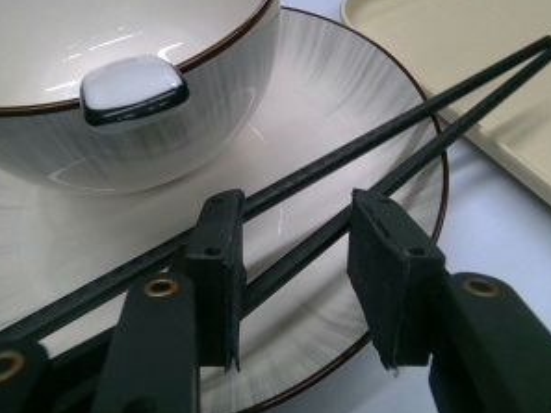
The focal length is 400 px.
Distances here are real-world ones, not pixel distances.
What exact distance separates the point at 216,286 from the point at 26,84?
12.8 cm

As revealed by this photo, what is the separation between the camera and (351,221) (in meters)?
0.093

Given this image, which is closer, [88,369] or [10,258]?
[88,369]

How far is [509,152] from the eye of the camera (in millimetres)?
152

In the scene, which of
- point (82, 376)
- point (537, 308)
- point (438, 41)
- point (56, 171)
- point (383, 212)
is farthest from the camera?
point (438, 41)

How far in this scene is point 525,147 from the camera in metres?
0.164

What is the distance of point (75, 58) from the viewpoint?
0.524ft

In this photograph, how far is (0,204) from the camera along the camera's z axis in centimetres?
15.3

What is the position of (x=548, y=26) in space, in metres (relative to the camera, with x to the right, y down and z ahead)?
(0.138, -0.092, 0.209)

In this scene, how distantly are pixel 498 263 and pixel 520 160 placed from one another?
40mm

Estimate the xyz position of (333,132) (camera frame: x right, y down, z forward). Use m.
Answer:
(0.024, -0.031, 0.168)

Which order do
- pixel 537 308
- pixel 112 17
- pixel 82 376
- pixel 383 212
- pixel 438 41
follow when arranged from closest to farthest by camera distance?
pixel 82 376 < pixel 383 212 < pixel 537 308 < pixel 112 17 < pixel 438 41

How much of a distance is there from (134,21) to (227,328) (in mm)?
148

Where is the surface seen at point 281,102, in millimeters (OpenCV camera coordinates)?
(2, -47, 180)

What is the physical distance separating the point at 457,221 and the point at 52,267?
0.482 feet

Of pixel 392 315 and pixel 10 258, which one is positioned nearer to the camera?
pixel 392 315

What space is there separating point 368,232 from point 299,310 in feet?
0.169

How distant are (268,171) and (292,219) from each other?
0.081 ft

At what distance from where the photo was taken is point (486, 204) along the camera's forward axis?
0.153 meters

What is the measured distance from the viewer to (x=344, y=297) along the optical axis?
12.4cm

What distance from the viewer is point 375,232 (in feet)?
0.262

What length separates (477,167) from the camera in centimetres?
16.3

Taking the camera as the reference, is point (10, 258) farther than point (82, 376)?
Yes
